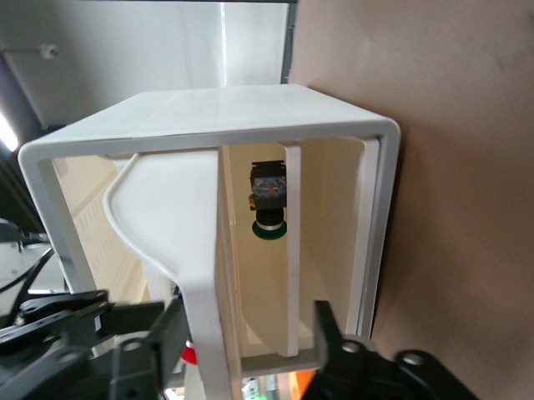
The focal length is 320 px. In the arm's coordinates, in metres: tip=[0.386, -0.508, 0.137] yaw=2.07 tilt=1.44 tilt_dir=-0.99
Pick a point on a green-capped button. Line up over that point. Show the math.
Green-capped button: at (269, 205)
Where the gripper would land: (498, 302)
Offset right in the picture ≈ -0.159 m
Offset up in the picture ≈ 0.034 m
Picture right, in the arm's axes = (cos(yaw), sin(yaw)) = (cos(2.07), sin(2.07)) = (-0.479, 0.878)
Picture up, in the arm's axes = (-sin(yaw), cos(yaw)) = (-0.878, -0.479)
Move = offset right * picture right + offset up * picture up = -0.159 * (-0.479, 0.878) + 0.034 * (-0.878, -0.479) = (0.046, -0.156) m
New position = tip + move = (0.386, -0.508) + (0.046, -0.156) = (0.432, -0.664) m
Distance to move = sqrt(0.046^2 + (-0.156)^2) = 0.163 m
Already lined up (within 0.02 m)? 0.163 >= 0.02, so no
